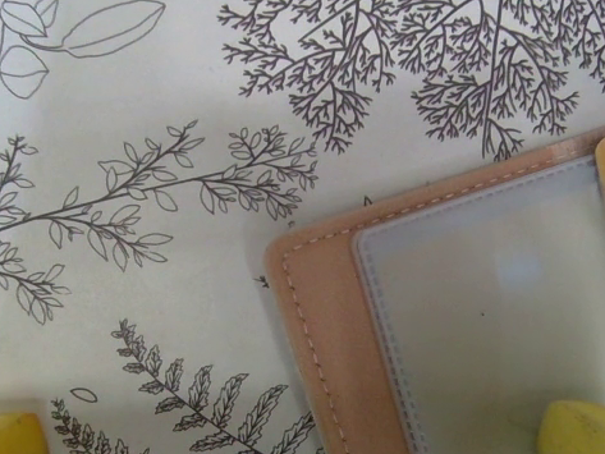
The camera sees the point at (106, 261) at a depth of 3.7 in.
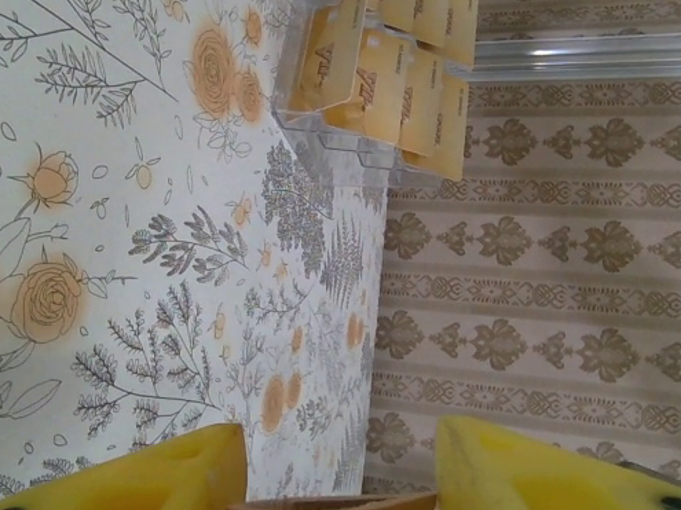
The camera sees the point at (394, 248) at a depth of 30.4 in.
